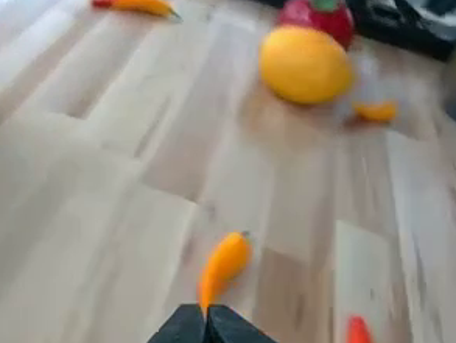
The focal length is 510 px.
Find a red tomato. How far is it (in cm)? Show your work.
Location: (319, 11)
Edge pixels: (286, 3), (354, 26)
Apparent size = sqrt((354 - 286)**2 + (26 - 3)**2) = 72 px
Physical size ~ 6.2 cm
Distance = focal length * physical size / apparent size = 510 * 6.2 / 72 = 43.9 cm
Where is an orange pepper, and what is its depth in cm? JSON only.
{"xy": [229, 256], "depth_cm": 27.0}
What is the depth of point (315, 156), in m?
0.374
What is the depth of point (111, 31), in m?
0.445
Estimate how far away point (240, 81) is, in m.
0.431
